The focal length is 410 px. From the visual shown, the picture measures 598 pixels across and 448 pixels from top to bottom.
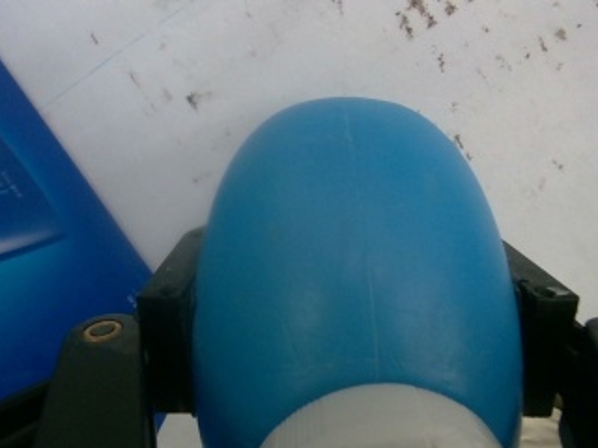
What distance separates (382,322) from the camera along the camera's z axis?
67 mm

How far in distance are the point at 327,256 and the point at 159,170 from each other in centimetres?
17.6

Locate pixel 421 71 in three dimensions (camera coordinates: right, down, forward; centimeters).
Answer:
(6.5, -8.1, 21.4)

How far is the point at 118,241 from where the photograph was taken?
218 millimetres

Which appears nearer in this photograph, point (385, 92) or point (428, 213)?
point (428, 213)

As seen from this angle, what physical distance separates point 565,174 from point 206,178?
7.94 inches

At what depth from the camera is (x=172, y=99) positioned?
0.706ft

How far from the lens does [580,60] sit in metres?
0.21

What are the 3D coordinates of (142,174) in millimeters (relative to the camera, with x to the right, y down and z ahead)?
(-86, -27, 224)

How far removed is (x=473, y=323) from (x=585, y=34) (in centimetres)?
21.9

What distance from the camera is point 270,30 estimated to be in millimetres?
209

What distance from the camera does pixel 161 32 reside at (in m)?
0.21

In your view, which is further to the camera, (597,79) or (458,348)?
(597,79)

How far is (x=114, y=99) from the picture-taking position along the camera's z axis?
0.704 ft

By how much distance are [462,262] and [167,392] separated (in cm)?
6.1

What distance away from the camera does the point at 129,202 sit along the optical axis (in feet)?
0.74

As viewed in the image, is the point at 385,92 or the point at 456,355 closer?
the point at 456,355

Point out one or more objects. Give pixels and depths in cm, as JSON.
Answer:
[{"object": "bottle", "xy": [354, 280], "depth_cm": 7.0}]
